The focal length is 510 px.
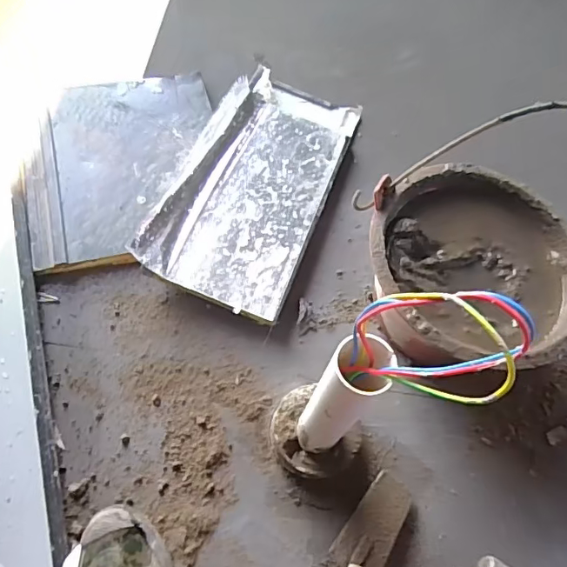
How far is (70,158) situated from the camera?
0.817m

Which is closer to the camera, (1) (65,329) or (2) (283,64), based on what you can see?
(1) (65,329)

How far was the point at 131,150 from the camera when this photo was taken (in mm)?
836

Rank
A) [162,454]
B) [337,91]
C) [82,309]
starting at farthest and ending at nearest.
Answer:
1. [337,91]
2. [82,309]
3. [162,454]

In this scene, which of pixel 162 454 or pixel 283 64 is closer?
pixel 162 454

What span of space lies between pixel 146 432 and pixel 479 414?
0.460m

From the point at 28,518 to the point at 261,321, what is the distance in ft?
1.214

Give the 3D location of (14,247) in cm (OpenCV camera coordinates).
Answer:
(-39.6, -5.3, 74.7)

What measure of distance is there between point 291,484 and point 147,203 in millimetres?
463

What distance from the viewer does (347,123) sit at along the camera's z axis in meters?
0.923

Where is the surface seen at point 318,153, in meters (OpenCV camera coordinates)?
(0.059, -0.219, 0.858)

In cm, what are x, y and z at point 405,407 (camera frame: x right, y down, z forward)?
(17.0, 17.2, 70.7)

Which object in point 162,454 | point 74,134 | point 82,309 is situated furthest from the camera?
point 74,134

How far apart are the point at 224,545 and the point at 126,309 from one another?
34.4 centimetres

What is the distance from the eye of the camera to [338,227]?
2.698ft

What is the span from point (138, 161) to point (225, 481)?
1.679 feet

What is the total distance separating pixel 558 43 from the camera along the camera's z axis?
1.044 meters

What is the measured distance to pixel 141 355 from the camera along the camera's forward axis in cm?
71.2

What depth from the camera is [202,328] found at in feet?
2.410

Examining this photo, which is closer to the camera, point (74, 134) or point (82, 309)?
point (82, 309)

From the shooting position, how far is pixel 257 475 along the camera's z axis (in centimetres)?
65.5

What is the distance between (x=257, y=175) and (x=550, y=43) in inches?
27.72

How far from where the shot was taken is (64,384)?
0.688m
